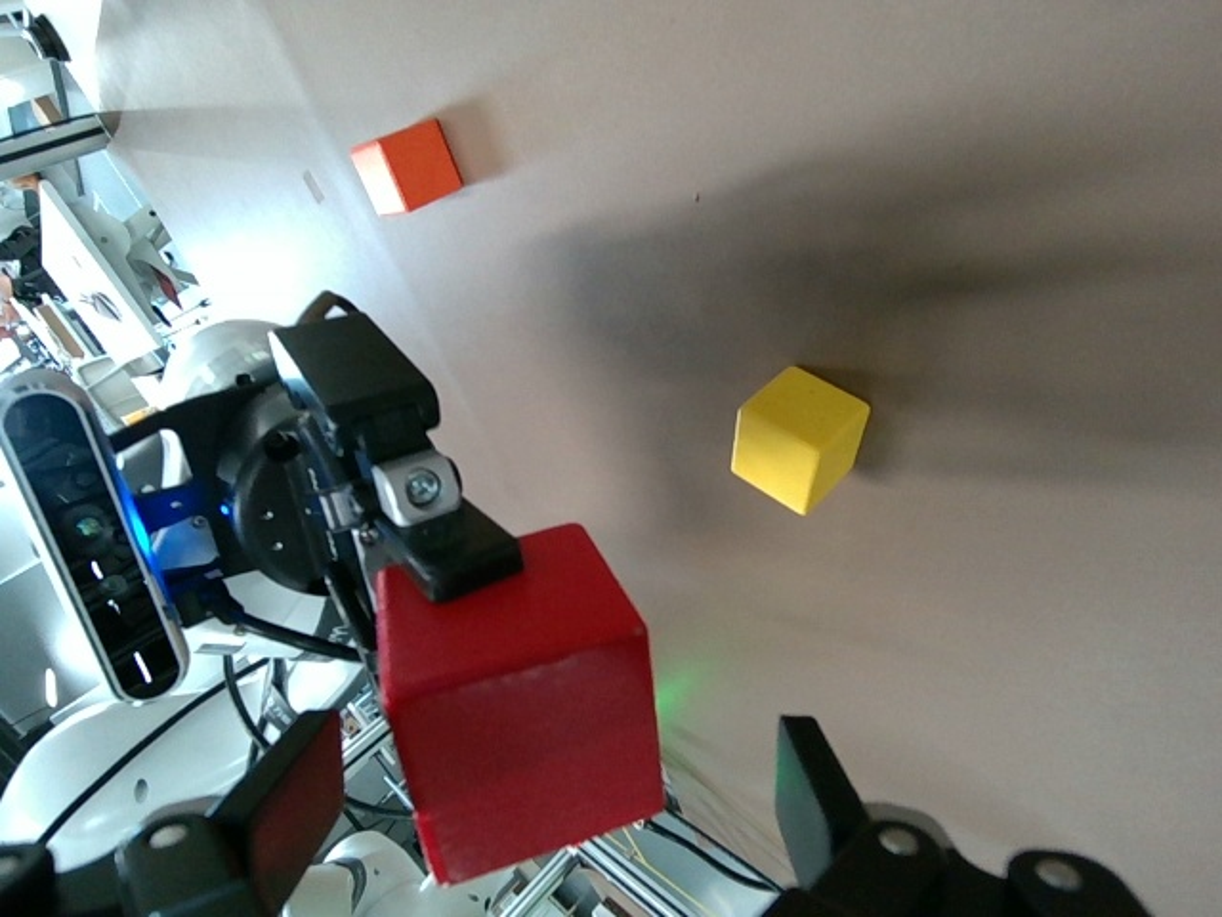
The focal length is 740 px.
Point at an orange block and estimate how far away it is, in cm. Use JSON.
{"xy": [405, 167], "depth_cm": 50.7}
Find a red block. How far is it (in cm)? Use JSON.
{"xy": [516, 682], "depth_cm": 14.5}
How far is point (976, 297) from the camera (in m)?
0.31
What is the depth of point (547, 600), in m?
0.16
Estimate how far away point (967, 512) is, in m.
0.38
